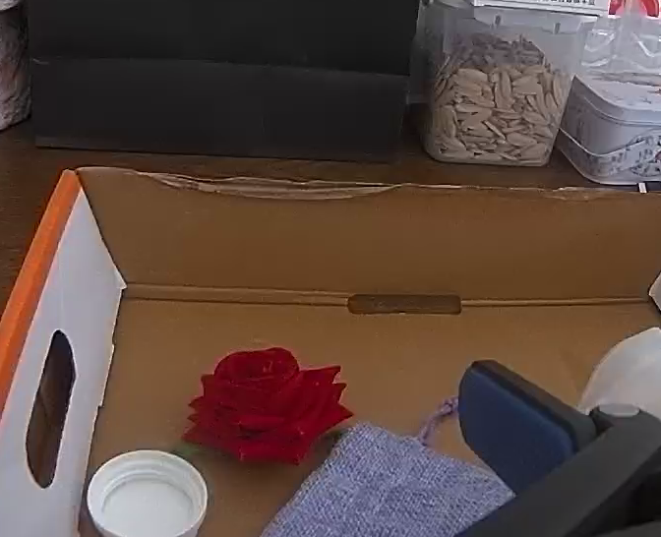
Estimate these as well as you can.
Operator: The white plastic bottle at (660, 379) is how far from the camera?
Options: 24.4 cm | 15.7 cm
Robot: 24.4 cm
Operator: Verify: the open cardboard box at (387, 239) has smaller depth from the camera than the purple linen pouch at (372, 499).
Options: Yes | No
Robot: No
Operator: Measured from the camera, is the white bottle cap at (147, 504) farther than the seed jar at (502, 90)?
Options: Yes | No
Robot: No
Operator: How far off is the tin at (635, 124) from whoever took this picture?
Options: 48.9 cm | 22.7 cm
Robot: 48.9 cm
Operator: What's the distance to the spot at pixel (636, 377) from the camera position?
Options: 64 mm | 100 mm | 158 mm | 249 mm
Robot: 249 mm
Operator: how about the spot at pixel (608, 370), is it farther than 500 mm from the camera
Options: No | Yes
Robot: No
